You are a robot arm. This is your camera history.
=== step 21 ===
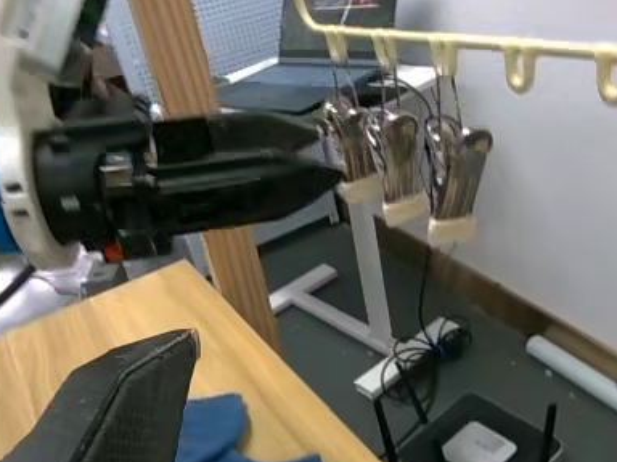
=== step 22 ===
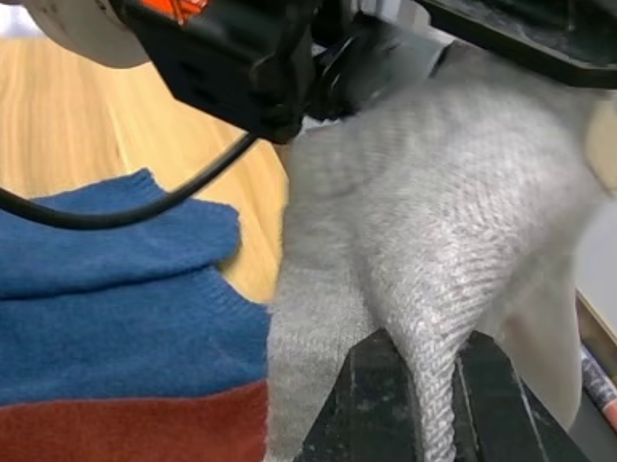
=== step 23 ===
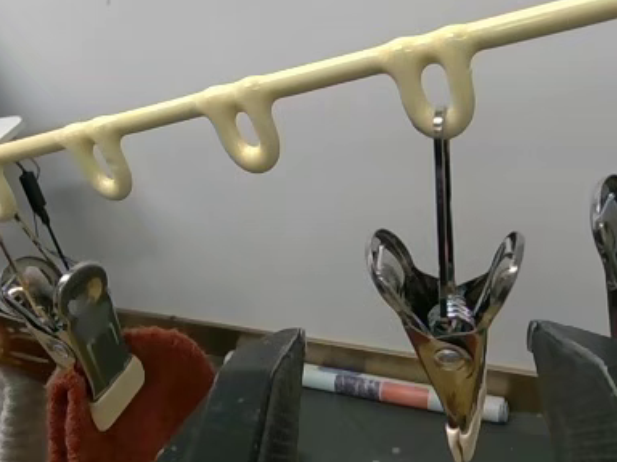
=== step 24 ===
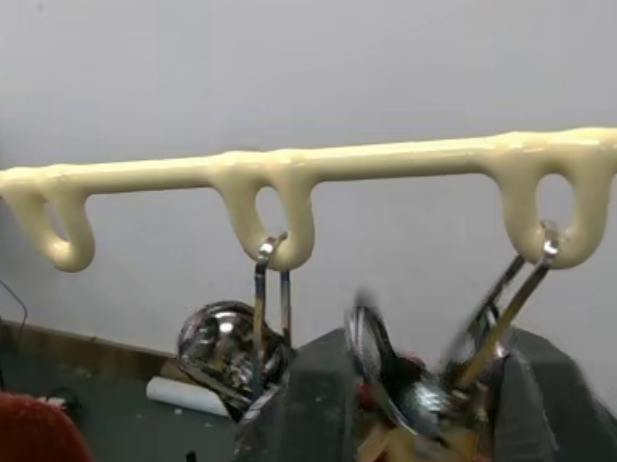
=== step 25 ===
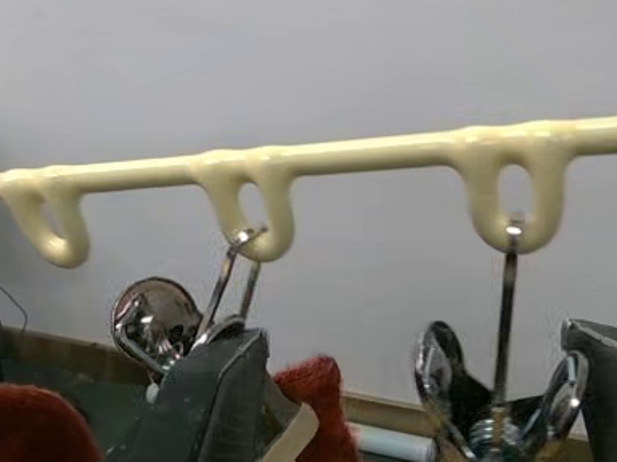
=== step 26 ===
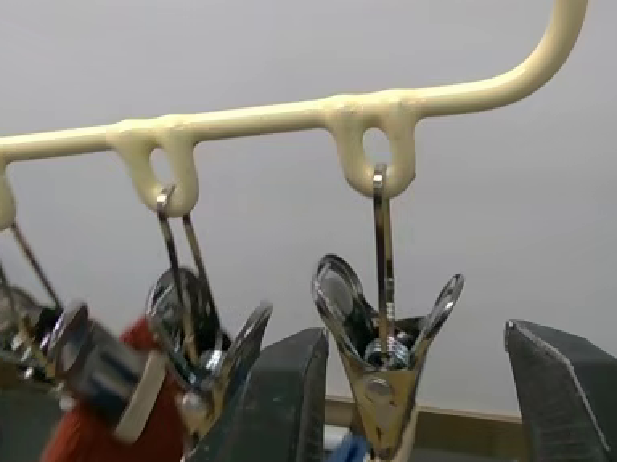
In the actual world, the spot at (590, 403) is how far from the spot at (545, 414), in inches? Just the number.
0.6
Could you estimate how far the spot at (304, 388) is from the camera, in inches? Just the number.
3.1
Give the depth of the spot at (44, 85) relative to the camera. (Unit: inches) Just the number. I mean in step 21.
9.0
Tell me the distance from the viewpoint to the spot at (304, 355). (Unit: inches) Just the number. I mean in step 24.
3.4
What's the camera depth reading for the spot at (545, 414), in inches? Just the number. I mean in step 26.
3.2
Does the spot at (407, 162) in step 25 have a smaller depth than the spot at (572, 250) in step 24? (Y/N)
N.
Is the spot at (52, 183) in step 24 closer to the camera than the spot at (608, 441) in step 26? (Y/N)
N.
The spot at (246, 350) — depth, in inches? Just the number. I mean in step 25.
3.6
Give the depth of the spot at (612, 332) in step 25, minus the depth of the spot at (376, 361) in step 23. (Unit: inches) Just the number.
-42.3
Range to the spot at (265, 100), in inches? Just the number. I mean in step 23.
6.3
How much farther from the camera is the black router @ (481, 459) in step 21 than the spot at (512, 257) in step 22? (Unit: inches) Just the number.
36.8
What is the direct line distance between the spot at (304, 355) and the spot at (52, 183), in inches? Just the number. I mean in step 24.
2.2
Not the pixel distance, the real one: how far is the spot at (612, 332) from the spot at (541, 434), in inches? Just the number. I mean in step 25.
0.8
